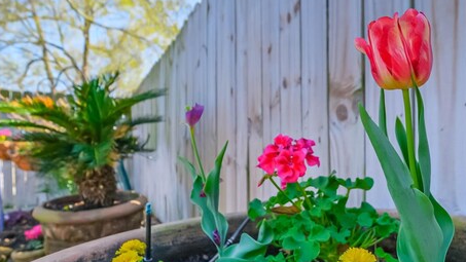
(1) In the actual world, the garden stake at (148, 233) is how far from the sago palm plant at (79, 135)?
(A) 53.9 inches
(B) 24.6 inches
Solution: (A)
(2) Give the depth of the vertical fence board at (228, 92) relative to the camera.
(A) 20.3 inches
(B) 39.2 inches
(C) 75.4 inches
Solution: (C)
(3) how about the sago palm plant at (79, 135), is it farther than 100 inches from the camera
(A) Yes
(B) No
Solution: (B)
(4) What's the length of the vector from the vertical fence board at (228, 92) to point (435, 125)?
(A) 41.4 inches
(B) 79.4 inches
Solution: (A)
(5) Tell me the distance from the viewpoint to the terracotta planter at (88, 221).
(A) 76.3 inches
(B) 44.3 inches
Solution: (A)
